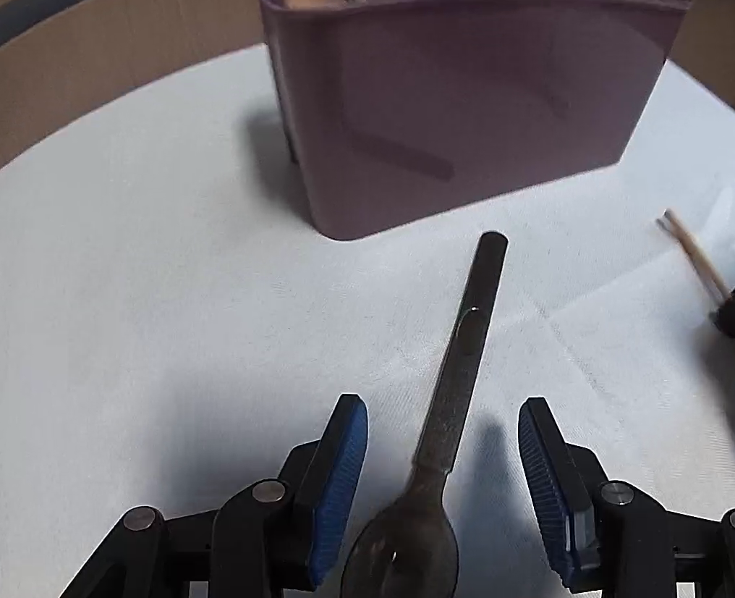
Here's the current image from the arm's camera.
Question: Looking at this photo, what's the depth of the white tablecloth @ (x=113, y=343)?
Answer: 167 mm

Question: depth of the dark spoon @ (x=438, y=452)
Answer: 132 mm

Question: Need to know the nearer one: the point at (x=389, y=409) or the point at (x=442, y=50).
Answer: the point at (x=442, y=50)

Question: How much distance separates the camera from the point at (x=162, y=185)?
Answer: 217 mm

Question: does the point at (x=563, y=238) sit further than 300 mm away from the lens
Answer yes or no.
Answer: no

